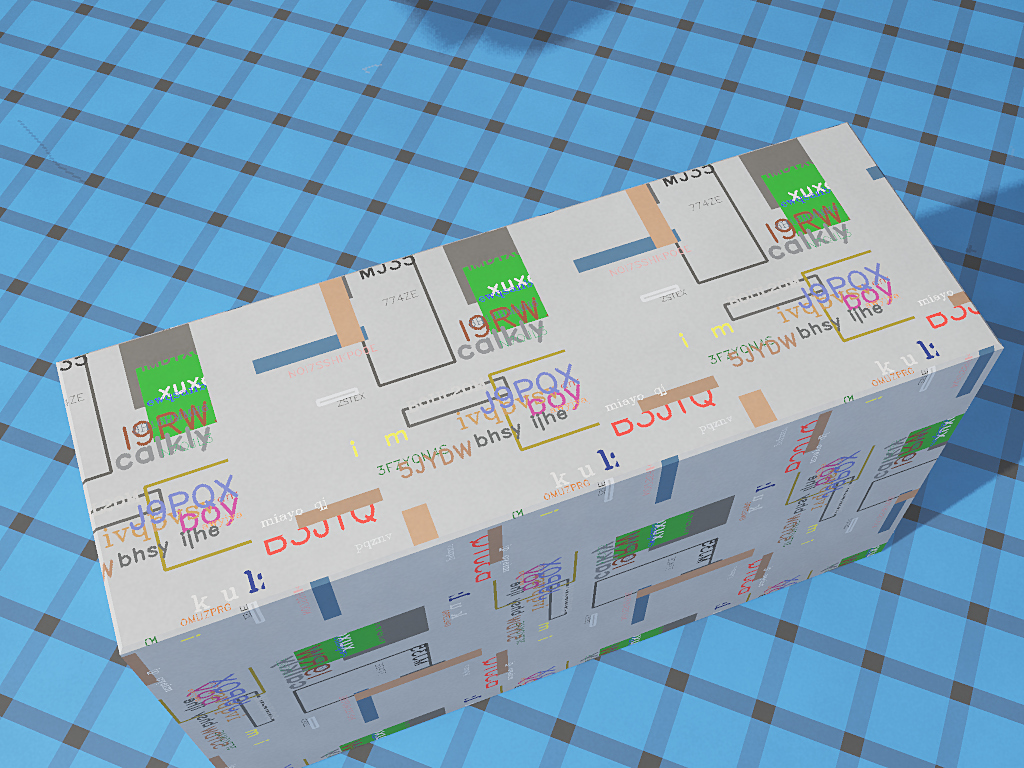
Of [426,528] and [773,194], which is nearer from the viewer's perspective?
[426,528]

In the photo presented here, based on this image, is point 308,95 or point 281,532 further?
point 308,95

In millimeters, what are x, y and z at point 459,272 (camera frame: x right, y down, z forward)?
(-10, -21, 237)

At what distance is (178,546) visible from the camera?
0.209 meters

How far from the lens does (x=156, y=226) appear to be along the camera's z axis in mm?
364

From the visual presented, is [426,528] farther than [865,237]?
No

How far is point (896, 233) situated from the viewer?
0.241m

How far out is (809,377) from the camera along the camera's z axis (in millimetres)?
224

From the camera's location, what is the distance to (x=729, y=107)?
1.263 ft

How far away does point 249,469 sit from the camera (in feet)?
0.709

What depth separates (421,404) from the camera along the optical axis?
222 millimetres

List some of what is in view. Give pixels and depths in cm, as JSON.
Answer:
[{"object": "box", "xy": [518, 447], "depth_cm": 21.8}]

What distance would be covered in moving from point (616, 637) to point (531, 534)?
0.077 metres

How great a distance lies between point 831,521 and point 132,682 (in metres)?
0.165

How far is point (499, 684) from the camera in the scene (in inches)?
11.19

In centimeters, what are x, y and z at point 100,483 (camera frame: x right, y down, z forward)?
(-7.1, 1.7, 21.5)

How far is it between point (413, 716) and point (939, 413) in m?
0.131

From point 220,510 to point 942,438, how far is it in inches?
5.71
